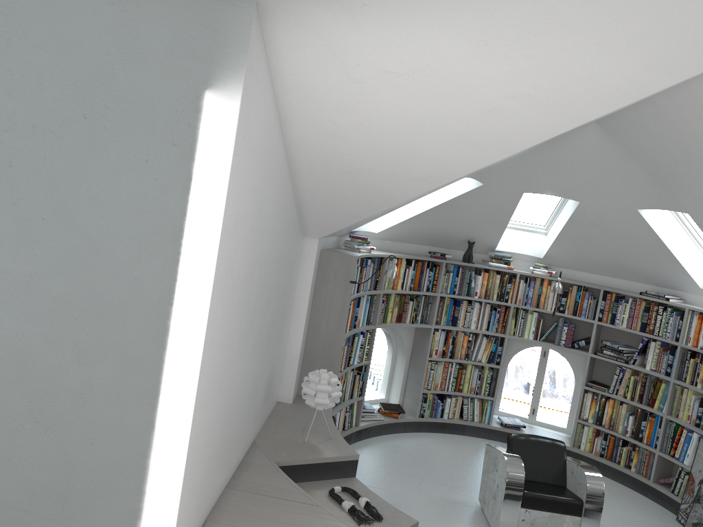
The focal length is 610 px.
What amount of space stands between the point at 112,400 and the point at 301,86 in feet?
5.79

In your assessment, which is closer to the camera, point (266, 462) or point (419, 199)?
point (266, 462)

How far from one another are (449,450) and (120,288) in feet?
16.5

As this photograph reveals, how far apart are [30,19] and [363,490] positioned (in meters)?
3.54

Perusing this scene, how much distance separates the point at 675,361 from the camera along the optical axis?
6.26m

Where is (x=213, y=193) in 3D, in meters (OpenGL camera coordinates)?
(-0.60, 0.23, -2.64)

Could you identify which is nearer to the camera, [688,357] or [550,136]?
[550,136]

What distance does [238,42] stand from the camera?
260 centimetres

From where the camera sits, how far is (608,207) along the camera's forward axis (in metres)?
6.11

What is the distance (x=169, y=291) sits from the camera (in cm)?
268

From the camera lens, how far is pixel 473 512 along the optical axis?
17.7ft

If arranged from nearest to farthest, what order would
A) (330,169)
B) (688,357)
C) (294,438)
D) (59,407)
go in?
(59,407), (330,169), (294,438), (688,357)

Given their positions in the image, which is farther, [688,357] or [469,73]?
[688,357]

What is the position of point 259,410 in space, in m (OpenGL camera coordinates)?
(-0.68, -1.22, -4.50)

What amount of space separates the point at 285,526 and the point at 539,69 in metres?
2.71

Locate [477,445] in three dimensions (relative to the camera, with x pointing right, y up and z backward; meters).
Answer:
(1.46, -2.32, -7.04)

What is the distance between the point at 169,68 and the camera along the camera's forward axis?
2.63 metres

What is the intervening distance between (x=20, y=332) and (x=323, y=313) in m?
3.09

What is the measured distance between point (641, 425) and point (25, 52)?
6.57 metres

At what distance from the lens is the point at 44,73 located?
267cm

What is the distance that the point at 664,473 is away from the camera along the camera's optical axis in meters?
6.40

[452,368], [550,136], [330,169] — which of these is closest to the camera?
[550,136]

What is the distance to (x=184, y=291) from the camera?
2.68m
